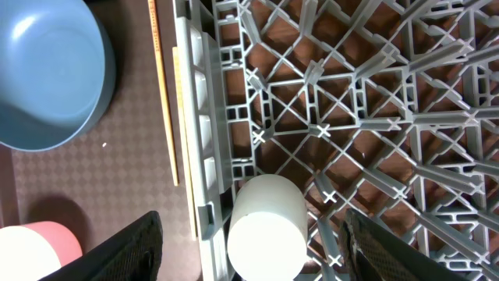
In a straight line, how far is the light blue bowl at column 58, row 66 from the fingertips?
Looks like 37.2 cm.
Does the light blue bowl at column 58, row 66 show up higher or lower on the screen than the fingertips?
The light blue bowl at column 58, row 66 is higher in the shot.
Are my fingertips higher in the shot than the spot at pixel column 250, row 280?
Yes.
